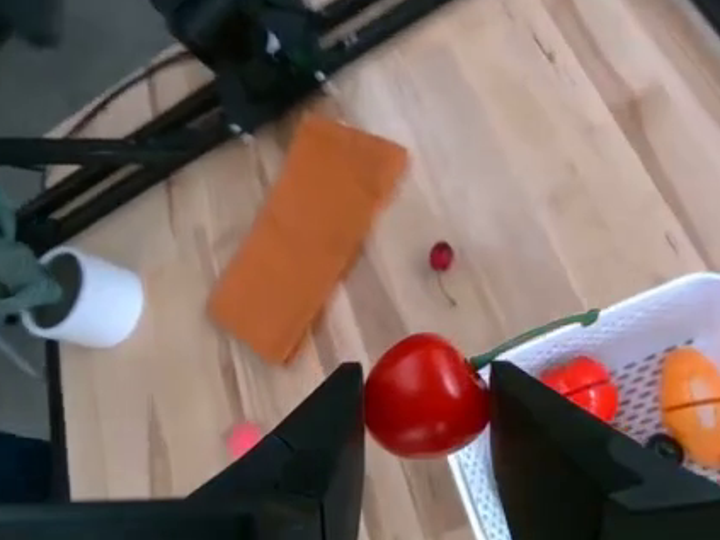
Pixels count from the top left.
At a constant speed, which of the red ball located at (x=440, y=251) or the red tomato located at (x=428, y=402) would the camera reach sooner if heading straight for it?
The red tomato
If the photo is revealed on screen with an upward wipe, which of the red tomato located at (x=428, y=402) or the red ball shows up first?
The red tomato
